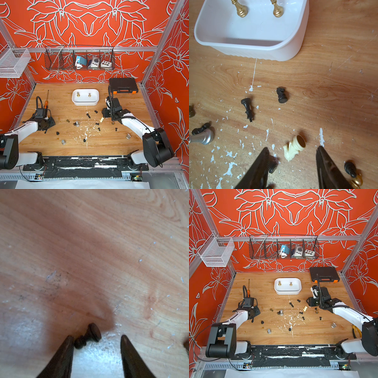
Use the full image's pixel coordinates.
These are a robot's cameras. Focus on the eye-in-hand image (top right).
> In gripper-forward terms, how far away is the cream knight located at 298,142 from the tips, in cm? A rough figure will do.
6 centimetres
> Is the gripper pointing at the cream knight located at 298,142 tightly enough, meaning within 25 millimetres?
no
